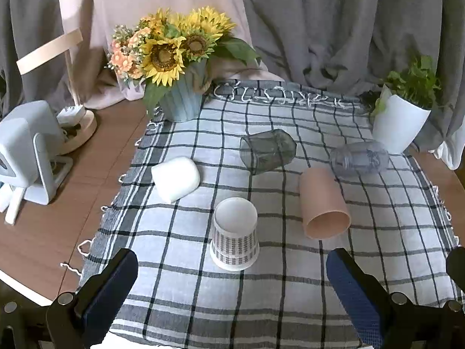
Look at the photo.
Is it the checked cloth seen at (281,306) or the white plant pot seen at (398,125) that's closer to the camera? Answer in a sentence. From the camera's viewpoint, the closer of the checked cloth seen at (281,306) and the white plant pot seen at (398,125) is the checked cloth.
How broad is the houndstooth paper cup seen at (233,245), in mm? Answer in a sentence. The true width of the houndstooth paper cup seen at (233,245) is 54 millimeters.
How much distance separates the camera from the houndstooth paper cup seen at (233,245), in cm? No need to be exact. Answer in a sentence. Measured from the camera, the houndstooth paper cup seen at (233,245) is 27 centimeters away.
